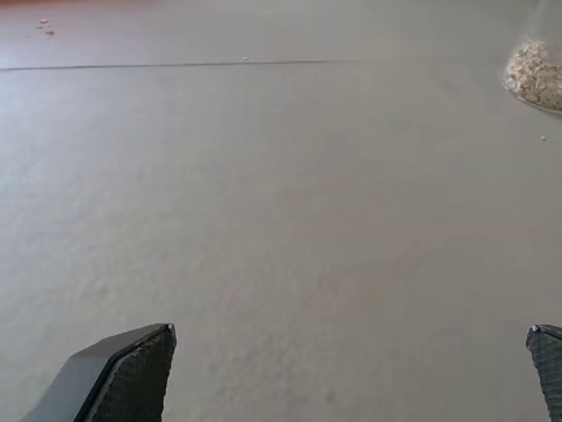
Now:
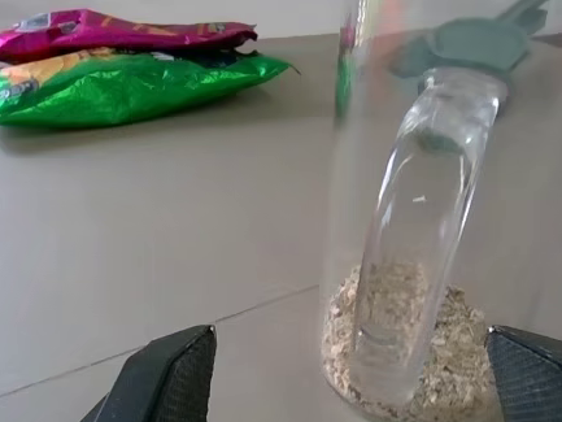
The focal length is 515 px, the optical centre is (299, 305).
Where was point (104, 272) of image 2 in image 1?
[384, 23]
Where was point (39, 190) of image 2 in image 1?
out of view
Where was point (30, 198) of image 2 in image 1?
out of view
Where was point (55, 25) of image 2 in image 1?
out of view
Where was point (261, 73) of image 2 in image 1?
out of view
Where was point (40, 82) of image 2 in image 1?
out of view
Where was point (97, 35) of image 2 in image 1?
out of view
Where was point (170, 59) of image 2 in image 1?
out of view
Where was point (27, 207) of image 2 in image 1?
out of view
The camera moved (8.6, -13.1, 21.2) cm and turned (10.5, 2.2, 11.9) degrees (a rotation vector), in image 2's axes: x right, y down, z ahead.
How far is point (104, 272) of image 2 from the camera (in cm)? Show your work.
Match in image 1: (384, 23)
Lens distortion: small
With the camera's turn undone = (384, 23) rotated by (-10.5, -2.2, -11.9) degrees = (312, 128)
Parallax in x = 312 - 104 = 208 px
Pixels from centre = 312 - 299 = 13 px
Depth = (focal length * move right - pixels from centre * move ahead) / parallax = (515 * 8.6 - 13 * 21.2) / 208 = (4429 - 275.6) / 208 = 4153.4 / 208 = 20.0 cm
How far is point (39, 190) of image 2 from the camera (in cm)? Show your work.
Match in image 1: out of view, so can't triangulate
Depth by eye ≈ 24.6 cm
